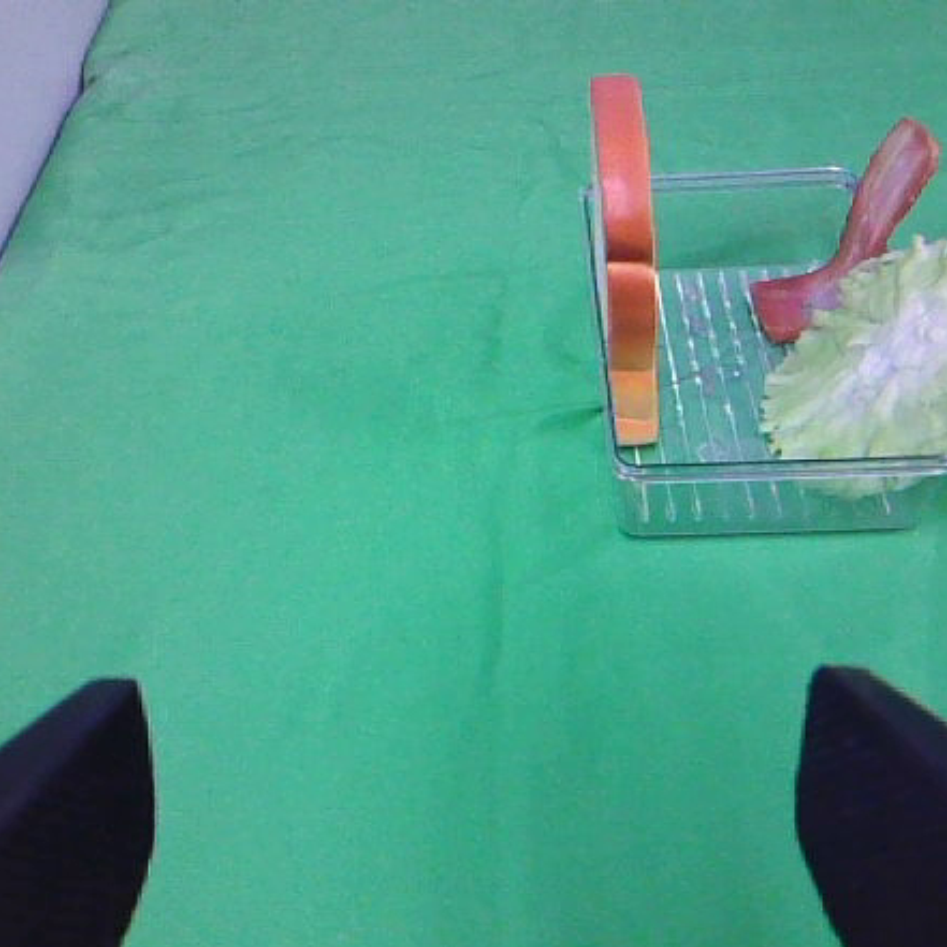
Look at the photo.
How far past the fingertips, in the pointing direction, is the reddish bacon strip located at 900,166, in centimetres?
approx. 37.9 cm
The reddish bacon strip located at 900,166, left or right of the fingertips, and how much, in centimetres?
19.4 cm right
